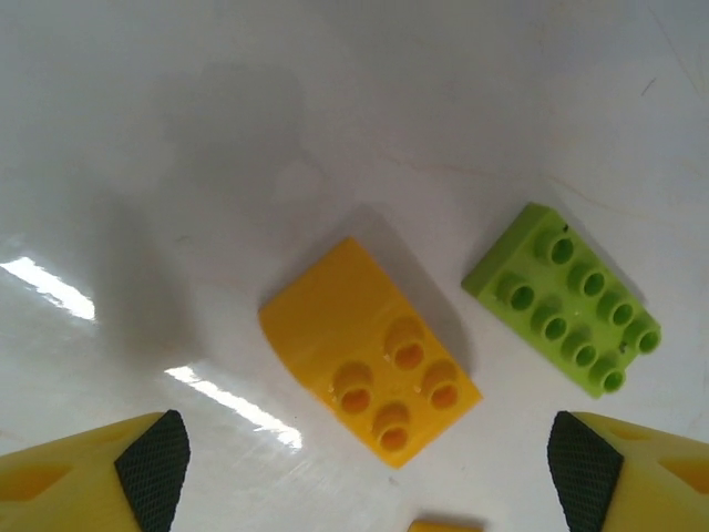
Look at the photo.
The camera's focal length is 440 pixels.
In the real world, how wide is the orange-yellow sloped brick at (x=371, y=355)? Round it. Use a full sentence.

The orange-yellow sloped brick at (x=371, y=355) is approximately 3 cm in width.

What is the distance between the camera and the table at (x=222, y=133)? Round it. Use a full sentence.

The table at (x=222, y=133) is at a depth of 10 cm.

The orange-yellow sloped brick at (x=371, y=355) — depth? Round it. Use a full sentence.

The orange-yellow sloped brick at (x=371, y=355) sits 10 cm from the camera.

